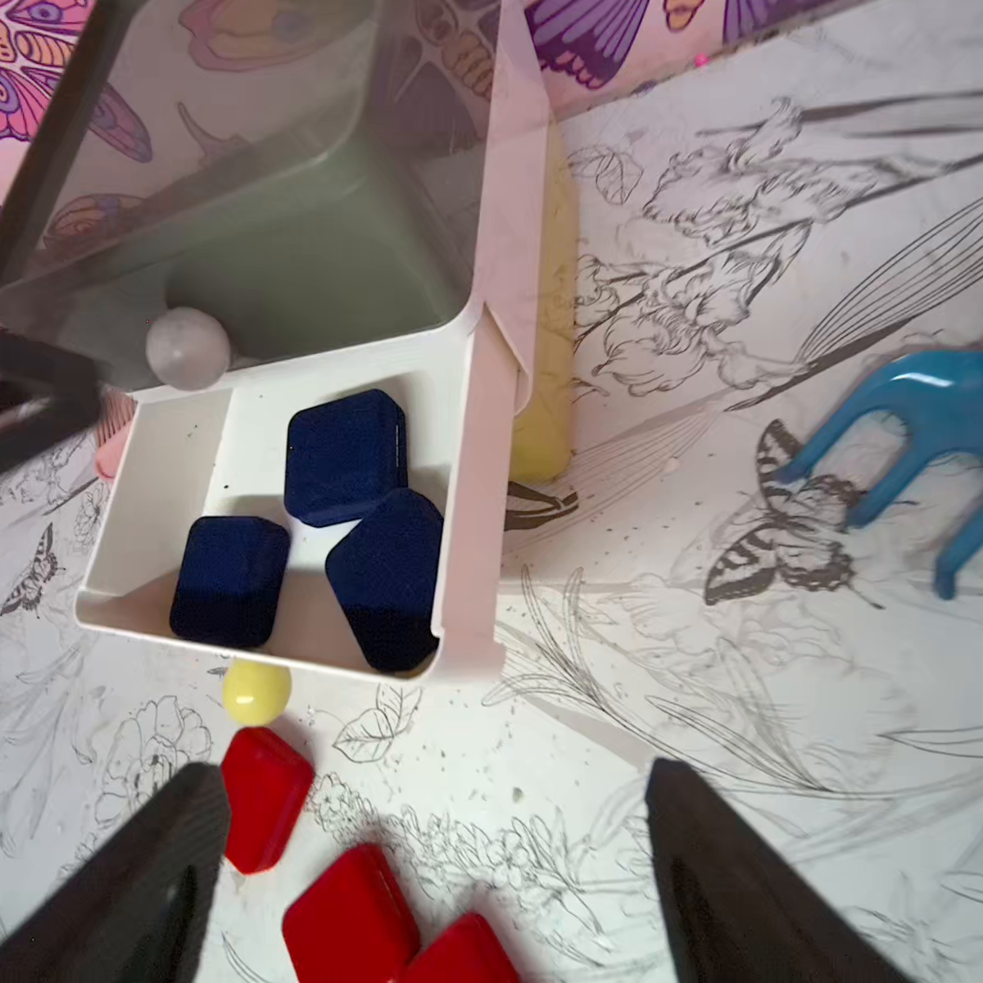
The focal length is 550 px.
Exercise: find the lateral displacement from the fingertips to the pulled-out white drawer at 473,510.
13mm right

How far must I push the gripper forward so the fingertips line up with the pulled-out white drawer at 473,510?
116mm

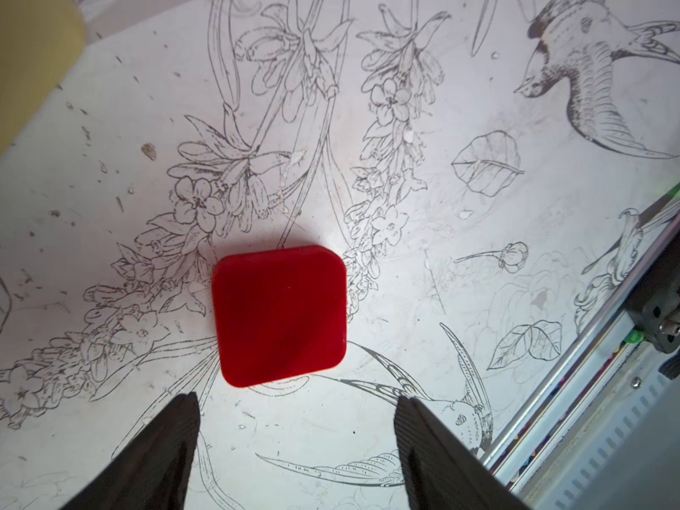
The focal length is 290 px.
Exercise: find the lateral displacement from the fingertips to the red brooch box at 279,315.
9mm left

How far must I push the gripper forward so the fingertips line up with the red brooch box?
34mm

